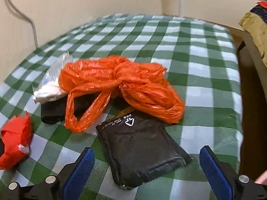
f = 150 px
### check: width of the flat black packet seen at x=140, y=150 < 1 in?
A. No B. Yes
A.

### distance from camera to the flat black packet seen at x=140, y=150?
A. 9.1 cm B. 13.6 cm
B.

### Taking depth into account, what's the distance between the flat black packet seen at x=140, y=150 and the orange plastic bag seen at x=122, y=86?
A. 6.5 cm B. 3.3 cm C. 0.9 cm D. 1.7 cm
A.

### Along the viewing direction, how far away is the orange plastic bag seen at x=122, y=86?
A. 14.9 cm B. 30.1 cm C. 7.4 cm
A.

